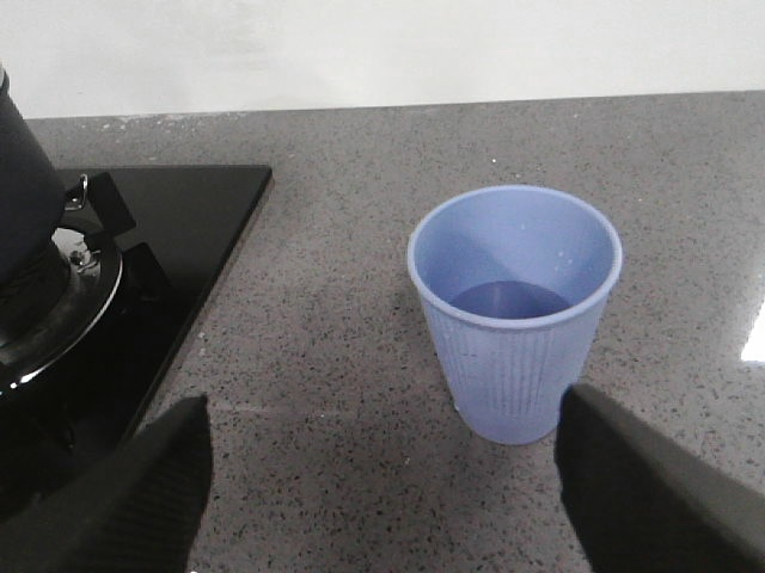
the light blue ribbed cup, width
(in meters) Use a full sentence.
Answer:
The physical width of the light blue ribbed cup comes out to 0.075 m.
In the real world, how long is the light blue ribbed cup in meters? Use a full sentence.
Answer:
The longest measurement of the light blue ribbed cup is around 0.110 m.
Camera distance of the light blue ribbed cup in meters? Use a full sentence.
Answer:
As far as I can tell, the light blue ribbed cup is 0.269 m from the camera.
